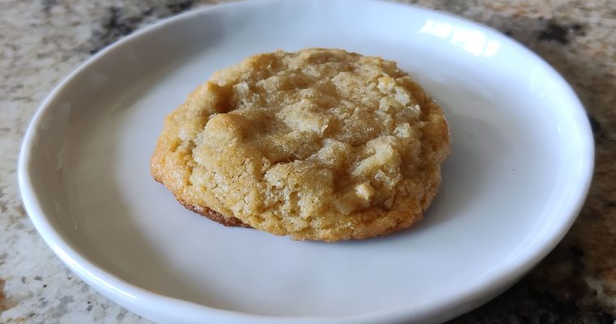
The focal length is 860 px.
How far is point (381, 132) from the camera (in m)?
0.234
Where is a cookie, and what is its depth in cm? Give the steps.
Pixel: (306, 146)
Edge pixels: (156, 148), (447, 146)
Apparent size = √((447 - 156)² + (148 - 146)²) = 291 px
True size ≈ 7.8 cm
Distance from the camera = focal length × true size / apparent size = 860 × 7.8 / 291 = 23.1 cm
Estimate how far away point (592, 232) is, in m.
0.231
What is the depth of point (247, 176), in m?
0.220
